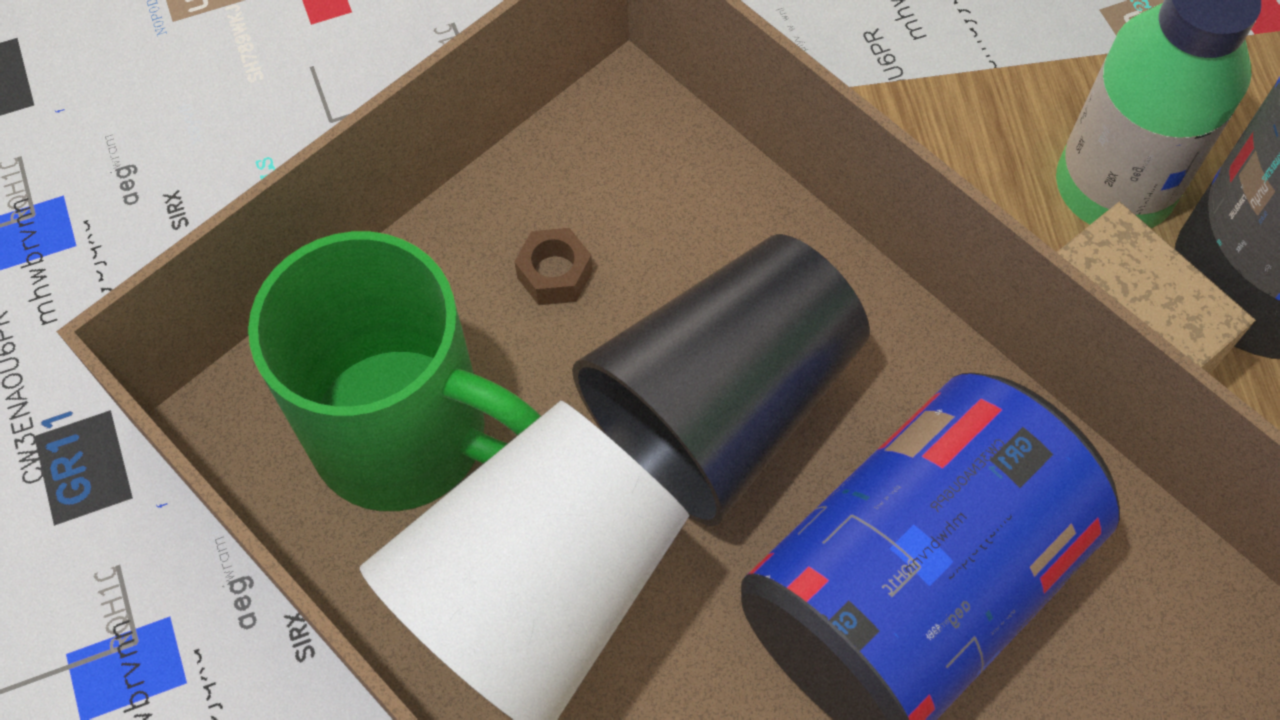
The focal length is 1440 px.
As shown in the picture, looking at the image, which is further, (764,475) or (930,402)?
(764,475)

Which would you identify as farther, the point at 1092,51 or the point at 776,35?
the point at 1092,51

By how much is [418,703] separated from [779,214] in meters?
0.235

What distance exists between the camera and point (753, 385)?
1.556ft

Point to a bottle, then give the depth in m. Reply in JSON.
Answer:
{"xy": [1157, 108], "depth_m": 0.506}

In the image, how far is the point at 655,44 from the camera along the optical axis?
0.599 m

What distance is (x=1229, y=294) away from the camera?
1.753ft

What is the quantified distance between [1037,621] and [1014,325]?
0.351 feet

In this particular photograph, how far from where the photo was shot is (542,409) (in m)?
0.541

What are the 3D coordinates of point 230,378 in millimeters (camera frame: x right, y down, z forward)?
(-155, 7, 548)

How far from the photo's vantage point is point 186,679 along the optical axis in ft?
1.646

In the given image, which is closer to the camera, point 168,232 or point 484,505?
point 484,505

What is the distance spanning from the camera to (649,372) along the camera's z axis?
0.468m

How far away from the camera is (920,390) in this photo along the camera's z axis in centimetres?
54.4

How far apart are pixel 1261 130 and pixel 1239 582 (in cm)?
15.8

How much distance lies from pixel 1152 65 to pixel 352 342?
0.301m

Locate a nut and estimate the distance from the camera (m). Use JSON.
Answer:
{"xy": [548, 248], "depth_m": 0.563}

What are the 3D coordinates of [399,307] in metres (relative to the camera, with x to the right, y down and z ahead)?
(-0.086, -0.019, 0.514)

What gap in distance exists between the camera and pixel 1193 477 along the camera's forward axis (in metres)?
0.506
